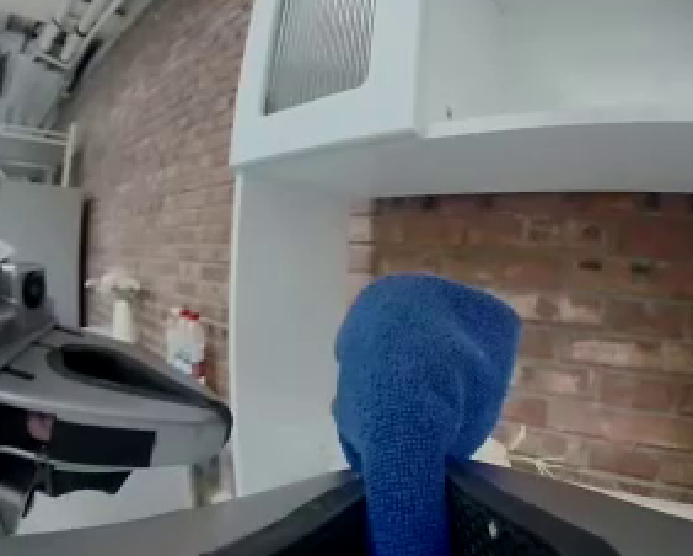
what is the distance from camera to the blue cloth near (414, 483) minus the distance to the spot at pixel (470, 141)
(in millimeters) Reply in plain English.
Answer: Around -231 millimetres, I think.
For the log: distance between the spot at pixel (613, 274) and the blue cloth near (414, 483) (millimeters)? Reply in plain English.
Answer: About 528 millimetres.
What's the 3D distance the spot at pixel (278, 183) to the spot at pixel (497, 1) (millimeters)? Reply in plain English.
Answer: Around 437 millimetres.
